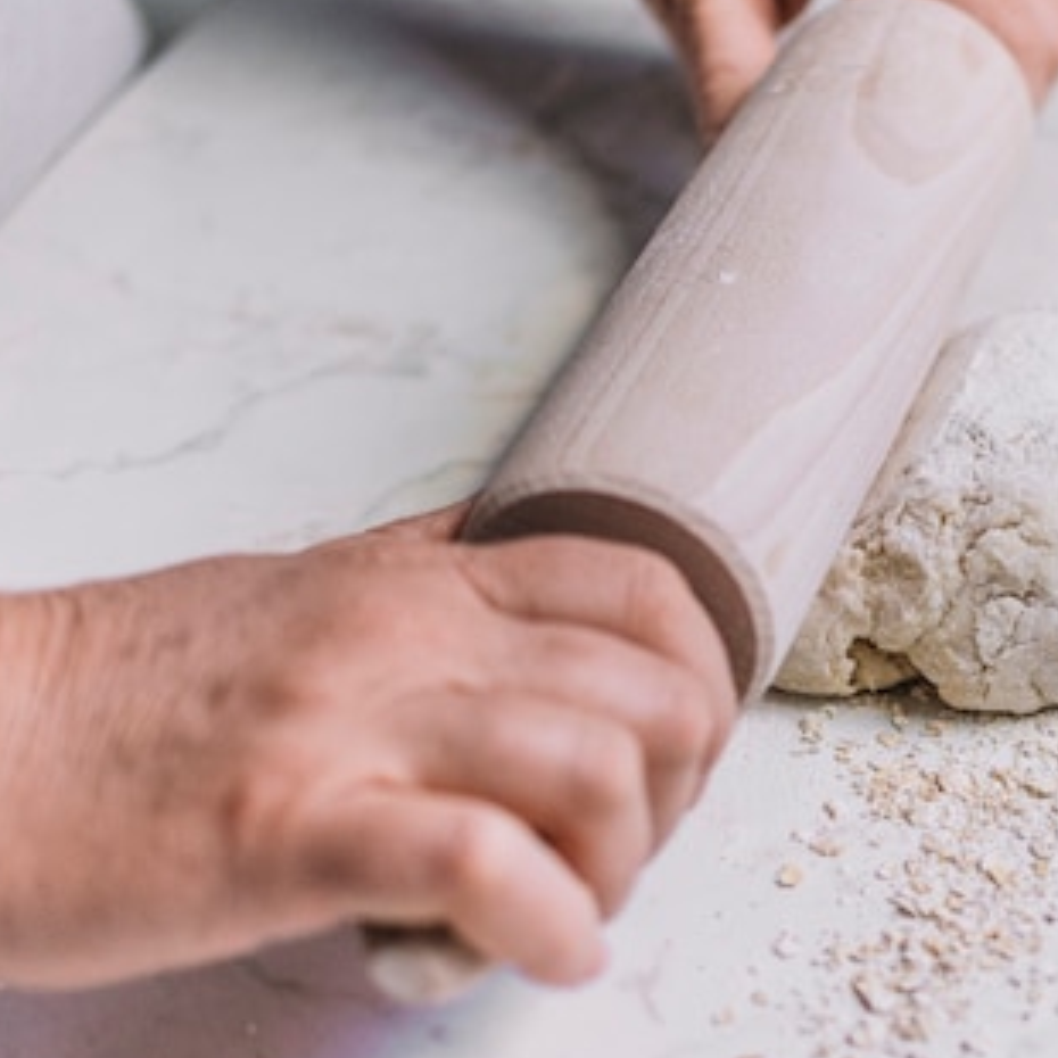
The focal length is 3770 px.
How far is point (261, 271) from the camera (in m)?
1.053
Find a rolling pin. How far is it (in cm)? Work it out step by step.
Location: (769, 339)
Edges: (394, 994), (960, 11)
Span in pixels = √((960 − 394)² + (994 − 11)²) = 1134 px
Real span ≈ 26.7 cm
Distance = focal length × real span ÷ span in pixels = 3770 × 26.7 ÷ 1134 = 88.8 cm
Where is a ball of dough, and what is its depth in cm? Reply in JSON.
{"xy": [1052, 520], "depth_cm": 90.8}
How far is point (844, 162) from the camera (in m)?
0.924
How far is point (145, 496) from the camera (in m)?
0.976
